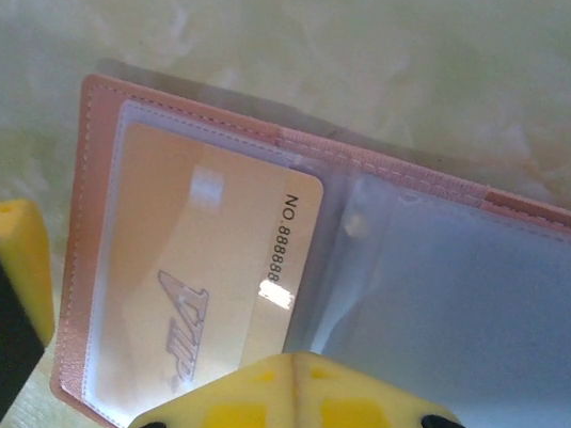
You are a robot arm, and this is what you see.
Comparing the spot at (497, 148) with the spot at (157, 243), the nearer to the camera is the spot at (497, 148).
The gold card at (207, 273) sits 4 inches from the camera.
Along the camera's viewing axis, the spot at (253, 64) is 4 inches out.
